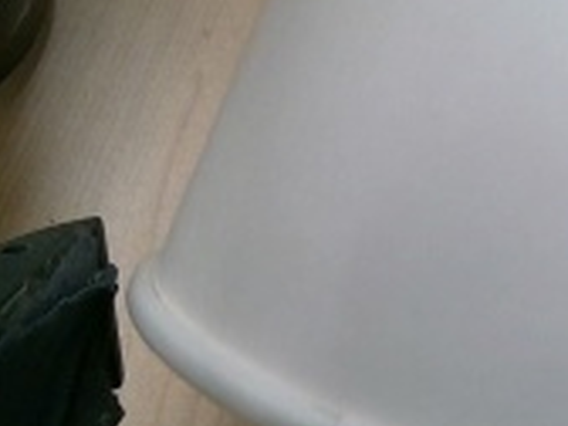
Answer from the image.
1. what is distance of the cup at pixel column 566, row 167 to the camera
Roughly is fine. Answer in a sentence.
Seen from the camera, the cup at pixel column 566, row 167 lies at a depth of 5 centimeters.
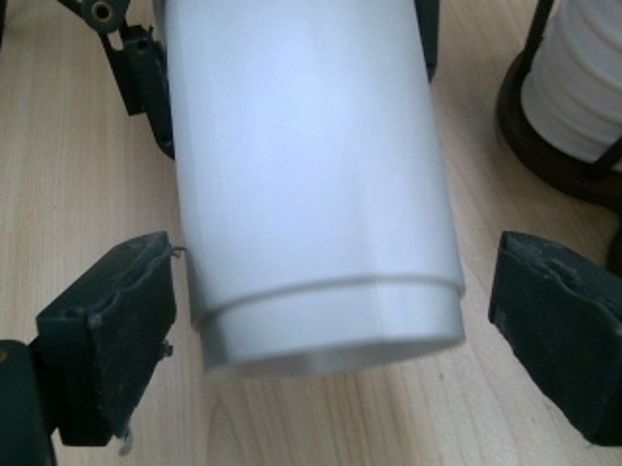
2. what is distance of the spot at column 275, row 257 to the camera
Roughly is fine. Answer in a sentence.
Seen from the camera, the spot at column 275, row 257 lies at a depth of 9 centimeters.
